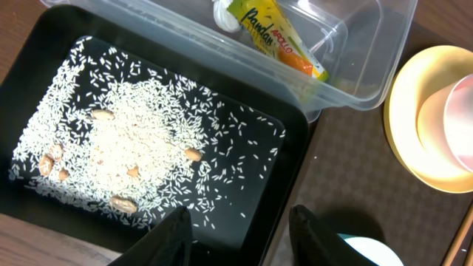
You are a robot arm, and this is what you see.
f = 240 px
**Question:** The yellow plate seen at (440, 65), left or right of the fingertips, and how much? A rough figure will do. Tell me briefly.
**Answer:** Approximately 0.27 m to the right.

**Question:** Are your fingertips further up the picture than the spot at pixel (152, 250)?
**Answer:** Yes.

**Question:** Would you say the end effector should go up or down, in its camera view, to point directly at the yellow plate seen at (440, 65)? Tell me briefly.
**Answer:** Looks like up.

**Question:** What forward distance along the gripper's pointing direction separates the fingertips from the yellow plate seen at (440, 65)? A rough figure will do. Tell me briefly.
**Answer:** Something like 0.25 m.

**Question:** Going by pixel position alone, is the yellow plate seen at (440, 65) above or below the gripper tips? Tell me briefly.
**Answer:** In the photo, the yellow plate seen at (440, 65) is above the gripper tips.

